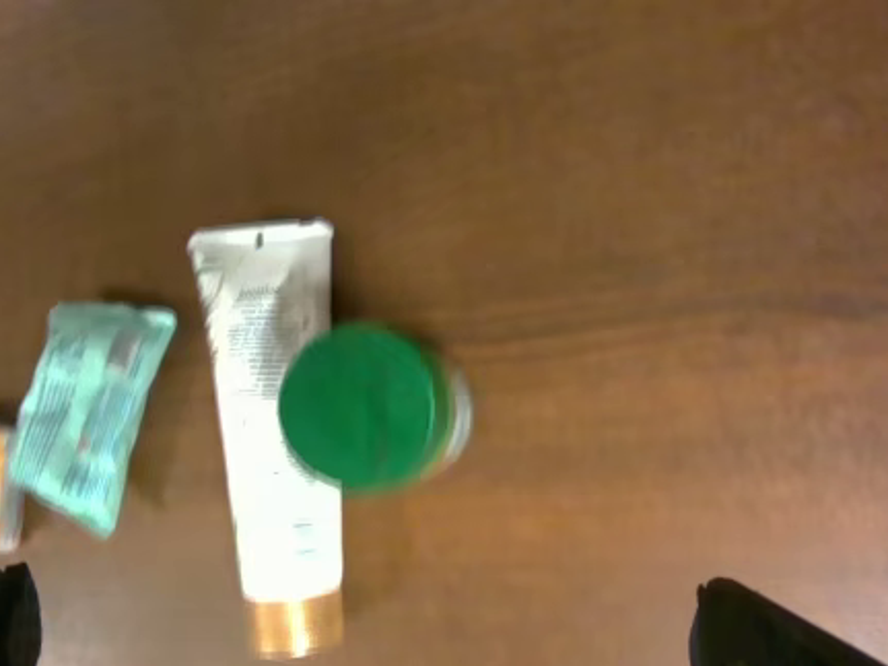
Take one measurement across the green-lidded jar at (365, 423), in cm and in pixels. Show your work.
True span ~ 6.2 cm
Edges: (329, 476), (419, 345)
Span in pixels = sqrt((419 - 329)**2 + (476 - 345)**2) = 159 px
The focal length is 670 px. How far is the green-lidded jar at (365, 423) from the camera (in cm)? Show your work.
Depth = focal length * true span / span in pixels = 670 * 6.2 / 159 = 26.1 cm
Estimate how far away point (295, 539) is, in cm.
31.1
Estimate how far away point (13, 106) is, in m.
0.455
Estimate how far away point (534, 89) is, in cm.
33.0
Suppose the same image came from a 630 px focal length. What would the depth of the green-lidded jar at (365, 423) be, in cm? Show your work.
Depth = focal length * true span / span in pixels = 630 * 6.2 / 159 = 24.6 cm
